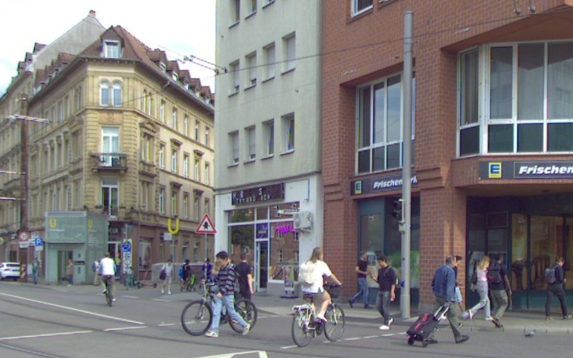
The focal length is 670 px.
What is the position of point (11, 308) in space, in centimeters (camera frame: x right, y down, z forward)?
(-832, 375, 2015)

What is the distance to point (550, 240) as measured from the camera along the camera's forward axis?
22.1 m

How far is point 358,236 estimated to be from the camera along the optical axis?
23098mm

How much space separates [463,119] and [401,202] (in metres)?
3.04

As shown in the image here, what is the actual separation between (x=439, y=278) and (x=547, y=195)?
30.0 ft

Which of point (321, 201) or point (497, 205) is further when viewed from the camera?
point (321, 201)

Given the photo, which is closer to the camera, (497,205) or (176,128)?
(497,205)

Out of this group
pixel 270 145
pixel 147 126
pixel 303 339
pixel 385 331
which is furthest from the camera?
pixel 147 126

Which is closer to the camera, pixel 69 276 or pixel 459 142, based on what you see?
pixel 459 142

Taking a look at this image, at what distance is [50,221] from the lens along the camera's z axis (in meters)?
42.6

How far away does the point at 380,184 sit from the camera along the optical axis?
2191 centimetres

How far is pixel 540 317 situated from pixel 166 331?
32.7 ft

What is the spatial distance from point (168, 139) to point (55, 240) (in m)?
16.1

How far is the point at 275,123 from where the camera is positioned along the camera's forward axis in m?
26.8

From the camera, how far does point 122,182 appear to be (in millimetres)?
48756

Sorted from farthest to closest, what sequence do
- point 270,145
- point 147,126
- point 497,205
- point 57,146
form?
point 57,146 → point 147,126 → point 270,145 → point 497,205

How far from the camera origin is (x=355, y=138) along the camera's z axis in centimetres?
2352

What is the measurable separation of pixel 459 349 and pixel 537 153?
833 centimetres

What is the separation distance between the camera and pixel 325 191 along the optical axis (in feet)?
79.8

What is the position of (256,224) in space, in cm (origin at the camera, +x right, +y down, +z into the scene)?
(-124, 183, 2807)

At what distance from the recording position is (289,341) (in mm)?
12547

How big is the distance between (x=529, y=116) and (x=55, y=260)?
106ft

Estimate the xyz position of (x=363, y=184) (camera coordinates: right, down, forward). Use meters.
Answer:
(2.59, 0.19, 22.74)
